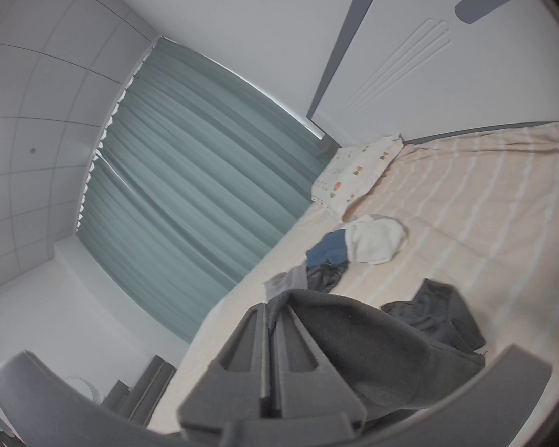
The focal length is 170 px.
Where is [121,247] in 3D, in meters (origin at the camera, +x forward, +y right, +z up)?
(1.868, -2.192, -0.364)

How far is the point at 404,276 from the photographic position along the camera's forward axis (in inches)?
12.50

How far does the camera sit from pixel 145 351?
1797mm

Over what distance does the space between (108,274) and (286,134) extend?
3.333 meters

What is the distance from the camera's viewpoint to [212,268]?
6.155 ft

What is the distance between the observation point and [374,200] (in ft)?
1.964

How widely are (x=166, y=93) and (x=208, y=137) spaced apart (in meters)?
0.764

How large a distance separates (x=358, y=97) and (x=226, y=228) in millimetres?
1558

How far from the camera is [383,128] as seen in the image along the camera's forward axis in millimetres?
619

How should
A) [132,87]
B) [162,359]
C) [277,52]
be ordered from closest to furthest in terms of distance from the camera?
[277,52]
[132,87]
[162,359]

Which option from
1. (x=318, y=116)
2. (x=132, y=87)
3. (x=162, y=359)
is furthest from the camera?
(x=162, y=359)

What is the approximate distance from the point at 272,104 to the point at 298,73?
2.579ft

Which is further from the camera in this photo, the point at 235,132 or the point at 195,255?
the point at 195,255

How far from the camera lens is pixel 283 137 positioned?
1.498 meters

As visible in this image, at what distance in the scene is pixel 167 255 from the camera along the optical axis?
1860 mm

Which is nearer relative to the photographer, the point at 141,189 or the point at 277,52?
the point at 277,52

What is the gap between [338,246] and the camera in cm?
46.6

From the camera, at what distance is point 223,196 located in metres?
1.647

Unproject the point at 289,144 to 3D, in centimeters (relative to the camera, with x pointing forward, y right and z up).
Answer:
(151.5, 10.1, 72.2)

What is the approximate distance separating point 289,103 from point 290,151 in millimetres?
435

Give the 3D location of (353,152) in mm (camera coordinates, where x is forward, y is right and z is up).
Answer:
(862, 402, 375)

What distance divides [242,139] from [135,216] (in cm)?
161.1

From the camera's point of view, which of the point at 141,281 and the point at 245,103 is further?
the point at 141,281
